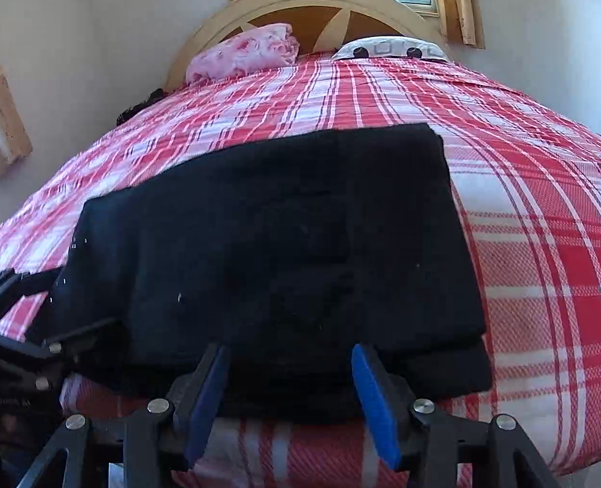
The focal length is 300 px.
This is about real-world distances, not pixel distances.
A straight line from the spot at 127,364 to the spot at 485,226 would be 9.1 inches long.
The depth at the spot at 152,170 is 15.9 inches.
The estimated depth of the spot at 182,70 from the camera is 63.8 inches.
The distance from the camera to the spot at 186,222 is 6.5 inches.
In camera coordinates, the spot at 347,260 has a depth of 5.0 inches.
